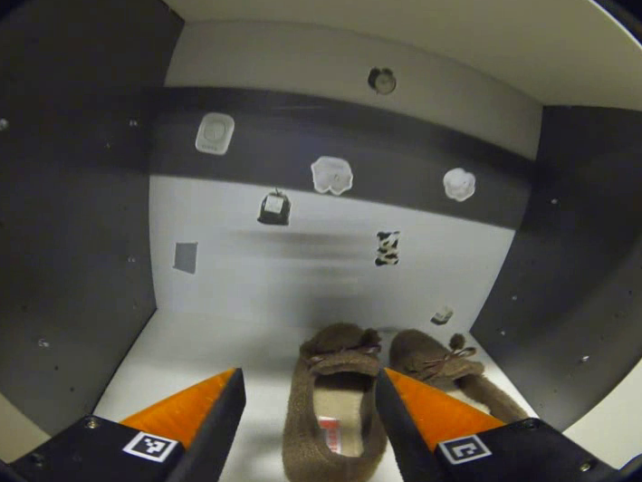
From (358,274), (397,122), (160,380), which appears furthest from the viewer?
(358,274)

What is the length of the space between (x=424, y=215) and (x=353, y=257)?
0.106 meters

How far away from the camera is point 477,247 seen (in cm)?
36.6

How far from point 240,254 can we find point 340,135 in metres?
0.194

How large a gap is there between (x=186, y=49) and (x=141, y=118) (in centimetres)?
11.1

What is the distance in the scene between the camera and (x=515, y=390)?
27.8cm

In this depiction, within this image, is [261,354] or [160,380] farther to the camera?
[261,354]

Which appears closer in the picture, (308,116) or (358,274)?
(308,116)

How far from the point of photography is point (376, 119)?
0.953ft

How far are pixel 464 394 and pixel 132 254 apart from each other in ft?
1.320

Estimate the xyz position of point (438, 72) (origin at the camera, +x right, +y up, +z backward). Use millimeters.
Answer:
(139, 226, -267)

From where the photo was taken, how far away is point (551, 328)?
0.258m

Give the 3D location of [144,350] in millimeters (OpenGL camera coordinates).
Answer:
(-204, -142, -268)

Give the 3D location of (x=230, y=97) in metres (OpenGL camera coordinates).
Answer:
(-0.096, 0.177, -0.267)

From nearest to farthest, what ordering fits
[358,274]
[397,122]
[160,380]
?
[160,380] < [397,122] < [358,274]

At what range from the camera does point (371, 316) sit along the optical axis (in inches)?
15.35

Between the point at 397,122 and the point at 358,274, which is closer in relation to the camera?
the point at 397,122

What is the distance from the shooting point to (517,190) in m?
0.336

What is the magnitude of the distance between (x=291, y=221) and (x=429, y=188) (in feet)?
0.562

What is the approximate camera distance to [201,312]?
36.1 centimetres

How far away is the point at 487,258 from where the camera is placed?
37.4 centimetres

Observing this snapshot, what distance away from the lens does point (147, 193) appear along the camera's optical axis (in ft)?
0.955

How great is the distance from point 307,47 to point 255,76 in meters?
0.068
